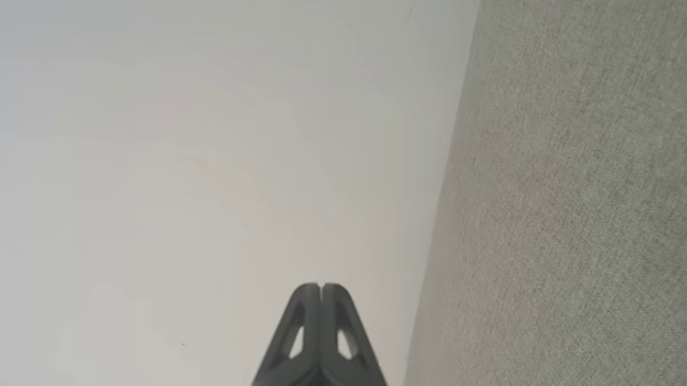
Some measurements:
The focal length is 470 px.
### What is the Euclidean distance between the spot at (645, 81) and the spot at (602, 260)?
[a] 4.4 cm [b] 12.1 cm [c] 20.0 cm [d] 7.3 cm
[d] 7.3 cm

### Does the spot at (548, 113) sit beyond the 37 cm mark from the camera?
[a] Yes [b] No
[b] No

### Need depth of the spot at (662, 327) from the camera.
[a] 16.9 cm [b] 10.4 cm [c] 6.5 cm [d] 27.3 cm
[a] 16.9 cm

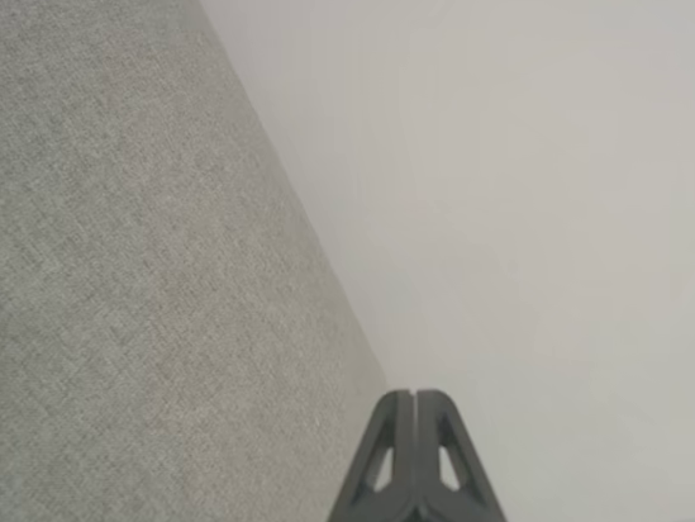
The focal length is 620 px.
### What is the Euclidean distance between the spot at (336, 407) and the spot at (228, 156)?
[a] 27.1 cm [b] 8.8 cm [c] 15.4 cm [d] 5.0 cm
[c] 15.4 cm

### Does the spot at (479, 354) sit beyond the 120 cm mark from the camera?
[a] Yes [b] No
[b] No

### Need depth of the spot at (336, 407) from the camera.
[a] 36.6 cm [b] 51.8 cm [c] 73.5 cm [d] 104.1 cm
[a] 36.6 cm

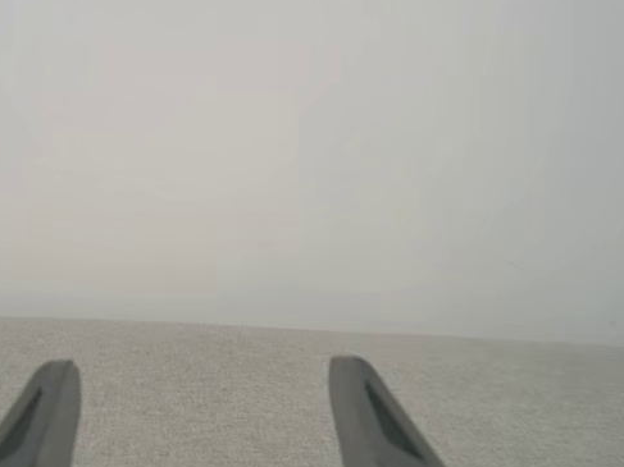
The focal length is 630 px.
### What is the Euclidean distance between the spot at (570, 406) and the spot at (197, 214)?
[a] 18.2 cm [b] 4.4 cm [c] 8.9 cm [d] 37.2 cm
[d] 37.2 cm

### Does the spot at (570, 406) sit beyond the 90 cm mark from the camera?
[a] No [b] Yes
[a] No

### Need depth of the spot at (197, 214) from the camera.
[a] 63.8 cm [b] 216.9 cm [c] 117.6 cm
[a] 63.8 cm

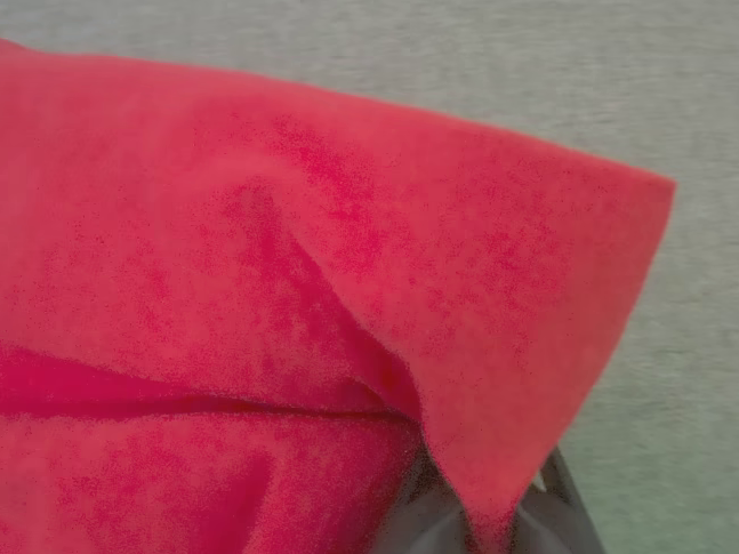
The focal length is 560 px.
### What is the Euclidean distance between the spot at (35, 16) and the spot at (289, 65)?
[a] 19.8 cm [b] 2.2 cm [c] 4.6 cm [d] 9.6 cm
[d] 9.6 cm

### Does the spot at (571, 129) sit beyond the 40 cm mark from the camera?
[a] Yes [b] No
[b] No

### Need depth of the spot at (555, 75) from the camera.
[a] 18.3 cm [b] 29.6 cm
[a] 18.3 cm

